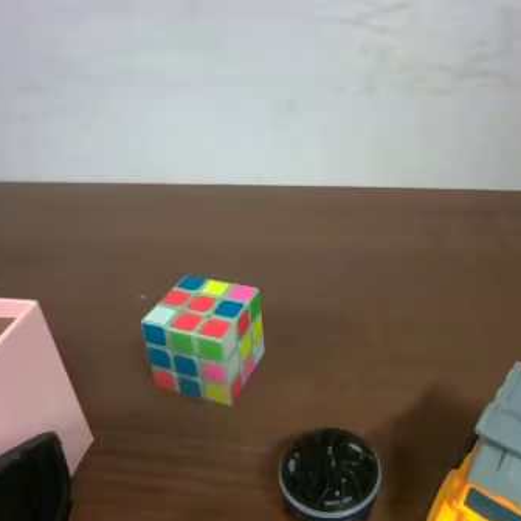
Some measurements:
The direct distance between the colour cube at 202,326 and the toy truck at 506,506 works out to 186 millimetres.
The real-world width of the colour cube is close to 83 millimetres.
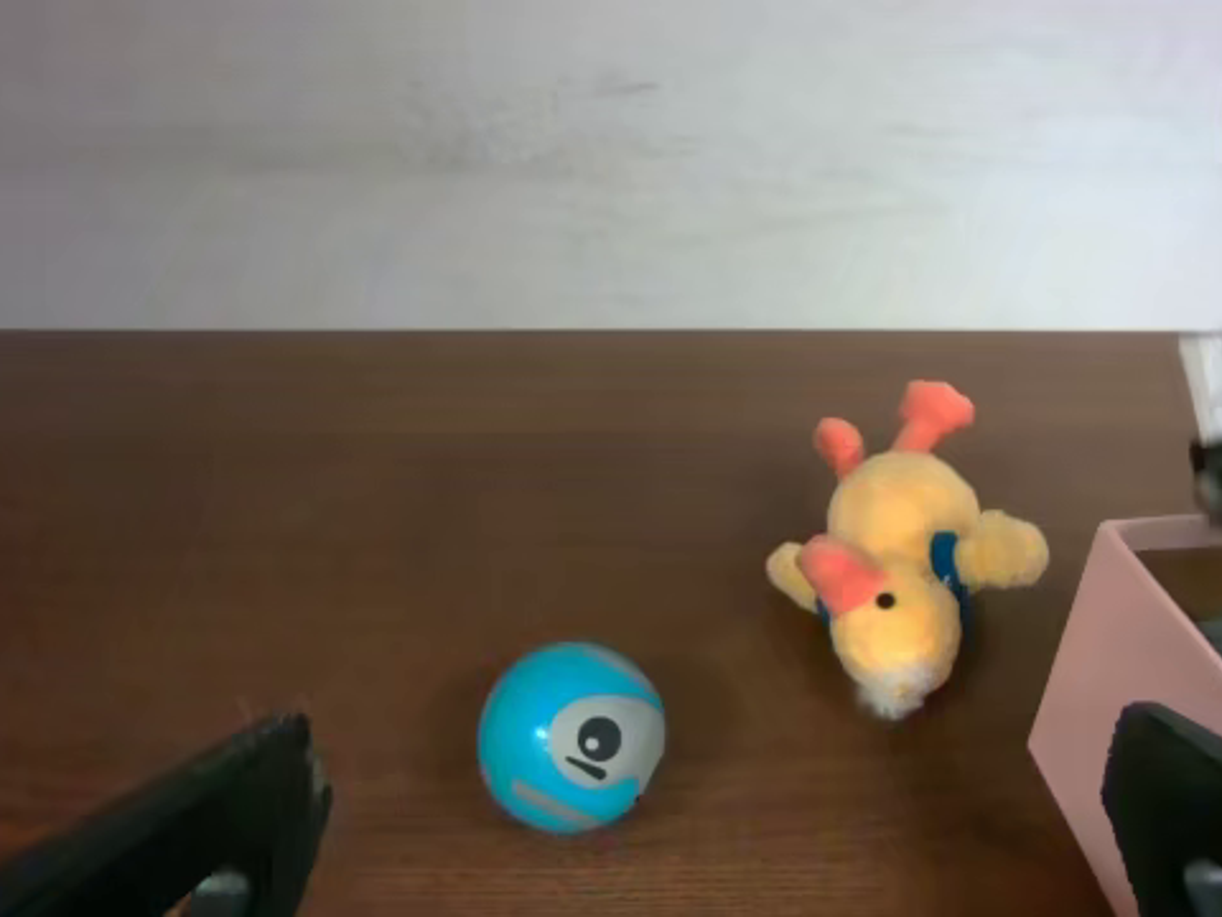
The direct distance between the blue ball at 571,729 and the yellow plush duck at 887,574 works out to 133 millimetres.
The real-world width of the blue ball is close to 55 millimetres.
